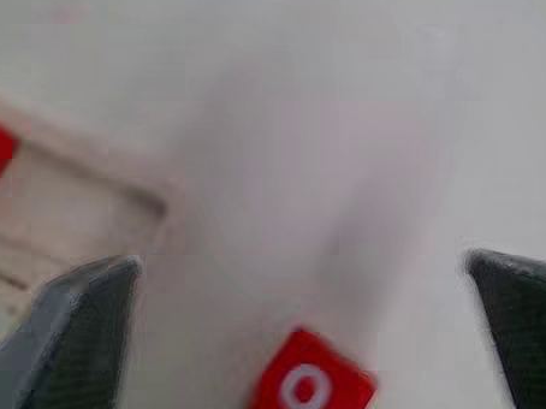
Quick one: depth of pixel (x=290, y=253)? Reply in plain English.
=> From where the picture was taken, pixel (x=290, y=253) is about 6.0 inches away.
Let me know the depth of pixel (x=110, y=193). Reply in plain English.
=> Pixel (x=110, y=193) lies at roughly 5.9 inches from the camera.
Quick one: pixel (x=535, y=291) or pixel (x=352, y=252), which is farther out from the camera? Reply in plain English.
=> Between pixel (x=352, y=252) and pixel (x=535, y=291), the one lying at greater depth is pixel (x=352, y=252).
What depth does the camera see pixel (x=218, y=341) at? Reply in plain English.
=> From where the picture was taken, pixel (x=218, y=341) is about 5.3 inches away.
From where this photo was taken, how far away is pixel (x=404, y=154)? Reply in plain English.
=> As far as I can tell, pixel (x=404, y=154) is 6.7 inches from the camera.
